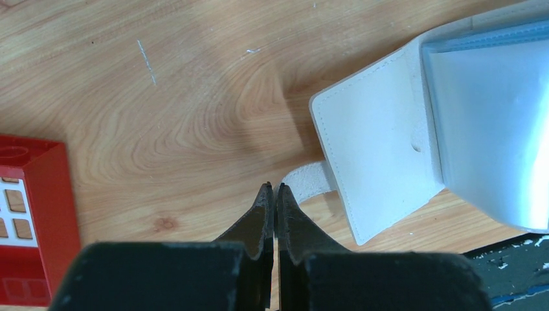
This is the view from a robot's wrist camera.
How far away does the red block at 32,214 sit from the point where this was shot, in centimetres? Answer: 14 centimetres, roughly.
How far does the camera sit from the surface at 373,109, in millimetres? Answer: Its depth is about 149 millimetres.
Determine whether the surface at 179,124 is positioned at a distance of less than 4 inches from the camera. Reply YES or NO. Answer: NO
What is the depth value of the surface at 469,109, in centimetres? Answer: It's about 14 centimetres away.
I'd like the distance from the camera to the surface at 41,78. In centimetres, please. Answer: Maybe 14 centimetres.
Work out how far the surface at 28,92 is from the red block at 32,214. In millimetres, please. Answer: Estimated: 64 millimetres.
